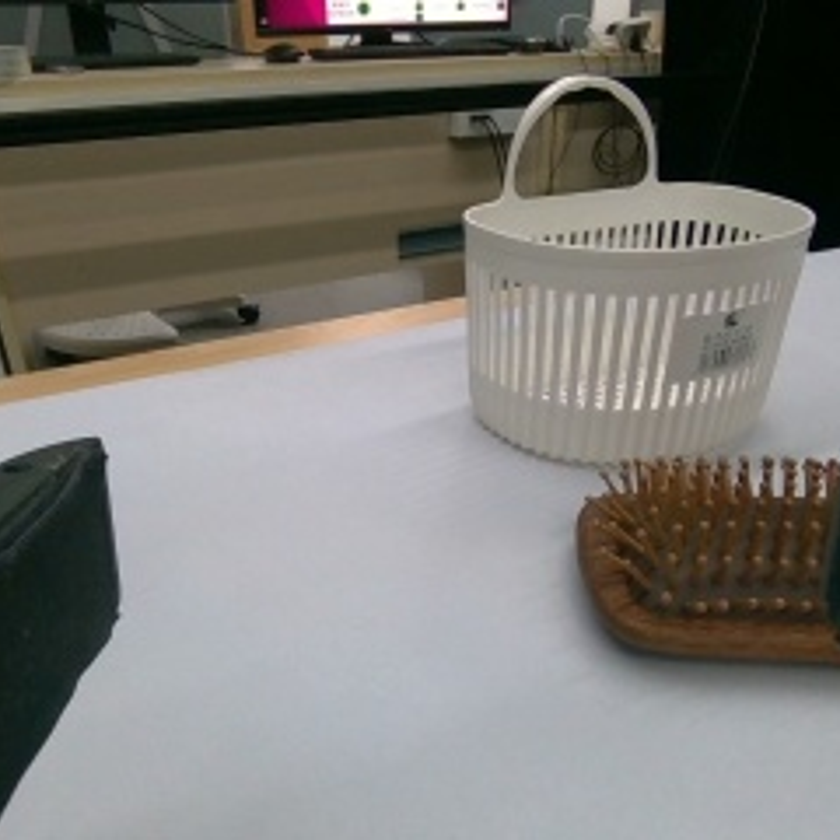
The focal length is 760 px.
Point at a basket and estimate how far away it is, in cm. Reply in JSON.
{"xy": [635, 278], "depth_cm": 29.1}
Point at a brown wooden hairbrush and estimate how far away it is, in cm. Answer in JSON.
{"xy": [701, 533], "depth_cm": 25.1}
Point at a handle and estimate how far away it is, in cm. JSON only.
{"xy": [579, 82], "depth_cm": 35.8}
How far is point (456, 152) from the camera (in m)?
1.611
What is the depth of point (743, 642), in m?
0.228
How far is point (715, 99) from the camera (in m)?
1.422
